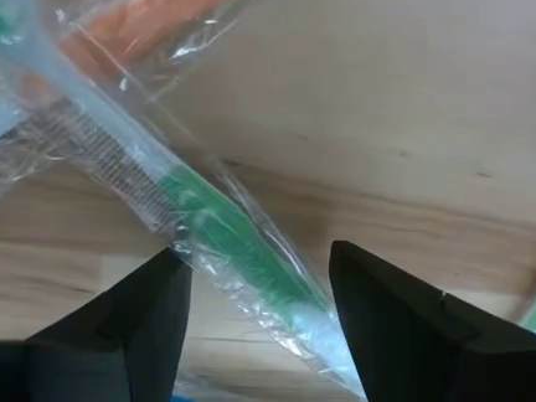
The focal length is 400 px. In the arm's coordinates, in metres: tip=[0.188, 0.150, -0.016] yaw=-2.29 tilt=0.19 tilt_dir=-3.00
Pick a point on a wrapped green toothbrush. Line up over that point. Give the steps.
Wrapped green toothbrush: pixel (228, 236)
Going straight down, the gripper lands at: (268, 252)
Gap right in the picture ≈ -0.011 m
Gap up in the picture ≈ 0.009 m
Picture right, in the arm's axes = (cos(yaw), sin(yaw)) = (cos(-2.29), sin(-2.29)) = (-0.659, -0.752)
Picture up, in the arm's axes = (-sin(yaw), cos(yaw)) = (0.752, -0.659)
Move = gap right × picture right + gap up × picture up = -0.011 × (-0.659, -0.752) + 0.009 × (0.752, -0.659) = (0.014, 0.002) m
New position = tip + move = (0.188, 0.150) + (0.014, 0.002) = (0.202, 0.152) m
Length of the move = √(0.014² + 0.002²) = 0.014 m
Already lined up (within 0.02 m)? 0.014 < 0.02, so yes
